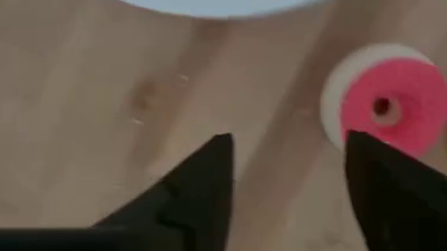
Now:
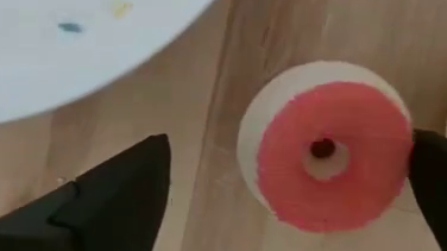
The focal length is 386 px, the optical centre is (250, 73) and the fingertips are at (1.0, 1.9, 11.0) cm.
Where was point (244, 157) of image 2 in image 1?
[329, 95]
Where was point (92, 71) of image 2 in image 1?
[241, 4]
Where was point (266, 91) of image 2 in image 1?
[355, 55]
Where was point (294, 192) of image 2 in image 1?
[362, 127]
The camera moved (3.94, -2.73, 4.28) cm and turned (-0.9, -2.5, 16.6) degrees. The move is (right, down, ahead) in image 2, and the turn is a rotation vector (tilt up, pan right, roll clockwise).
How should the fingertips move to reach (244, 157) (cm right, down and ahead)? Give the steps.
Same point in image 1: (329, 95)
Lens distortion: small
Without the rotation = (329, 95) rotated by (0.9, 2.5, -16.6) degrees = (349, 63)
Parallax in x = 349 - 244 = 105 px
Pixels from centre = 349 - 250 = 99 px
Depth = (focal length * move right - pixels from centre * move ahead) / parallax = (386 * 3.94 - 99 * 4.28) / 105 = (1520.84 - 423.72) / 105 = 1097.12 / 105 = 10.4 cm
Right of the camera = (x - centre x) * depth / focal length = (244 - 250) * 10.4 / 386 = -0.2 cm
Down from the camera = (y - centre y) * depth / focal length = (157 - 73) * 10.4 / 386 = 2.3 cm
From the fingertips = (right, down, depth) - fingertips = (-0.2, 2.3, 10.4) - (1.0, 1.9, 11.0) = (-1.2, 0.4, -0.6) cm
Between the fingers? yes
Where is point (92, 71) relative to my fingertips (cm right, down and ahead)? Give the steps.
Same point in image 1: (241, 4)
Lens distortion: small
Without the rotation = (241, 4) rotated by (0.9, 2.5, -16.6) degrees = (237, 1)
Parallax in x = 237 - 92 = 145 px
Pixels from centre = 237 - 250 = -13 px
Depth = (focal length * move right - pixels from centre * move ahead) / parallax = (386 * 3.94 - (-13) * 4.28) / 145 = (1520.84 - (-55.64)) / 145 = 1576.48 / 145 = 10.9 cm
Right of the camera = (x - centre x) * depth / focal length = (92 - 250) * 10.9 / 386 = -4.5 cm
Down from the camera = (y - centre y) * depth / focal length = (71 - 73) * 10.9 / 386 = -0.1 cm
From the fingertips = (right, down, depth) - fingertips = (-4.5, -0.1, 10.9) - (1.0, 1.9, 11.0) = (-5.5, -2.0, -0.1) cm
Between the fingers? no
